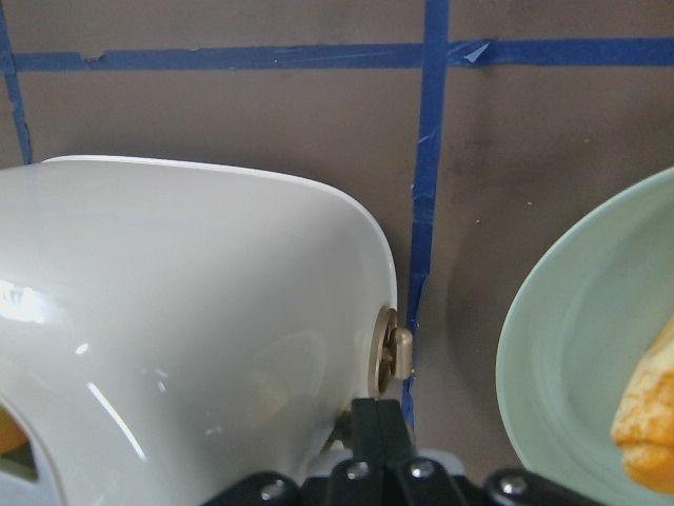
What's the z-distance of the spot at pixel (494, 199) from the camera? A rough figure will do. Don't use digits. nine inches
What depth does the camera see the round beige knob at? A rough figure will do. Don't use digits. eight inches
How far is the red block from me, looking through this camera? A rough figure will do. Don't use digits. not in frame
